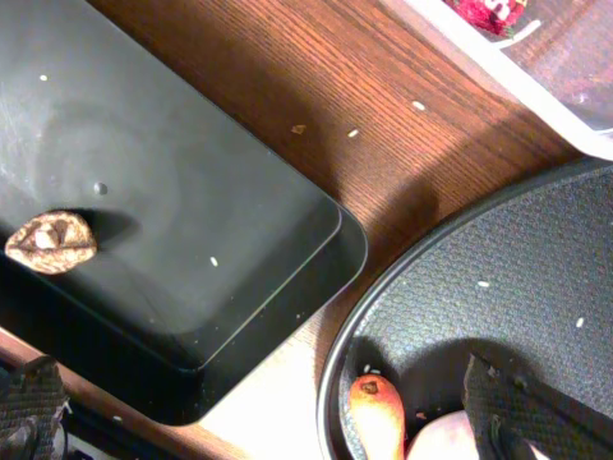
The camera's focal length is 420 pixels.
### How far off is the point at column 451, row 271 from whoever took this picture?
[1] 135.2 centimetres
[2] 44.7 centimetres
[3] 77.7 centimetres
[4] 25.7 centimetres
[4]

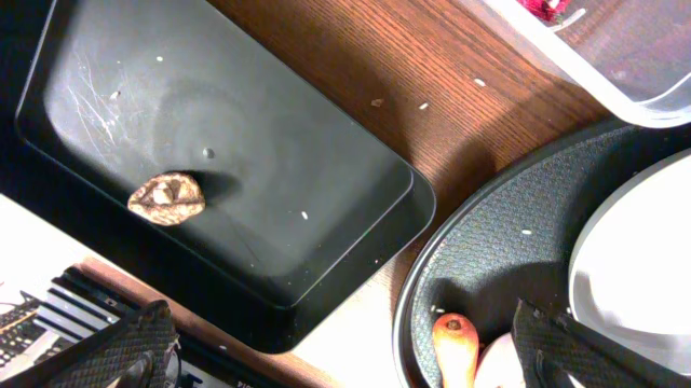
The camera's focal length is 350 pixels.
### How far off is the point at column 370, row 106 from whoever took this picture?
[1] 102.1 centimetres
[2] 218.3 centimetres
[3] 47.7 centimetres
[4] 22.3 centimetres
[4]

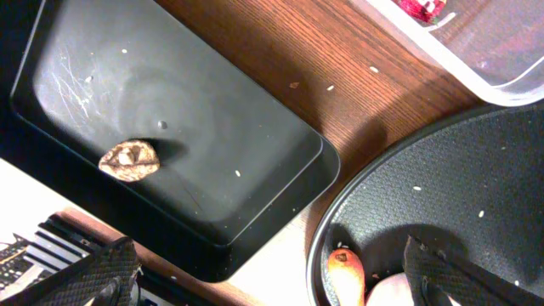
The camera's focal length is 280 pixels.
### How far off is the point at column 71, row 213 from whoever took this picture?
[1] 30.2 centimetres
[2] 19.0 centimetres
[1]

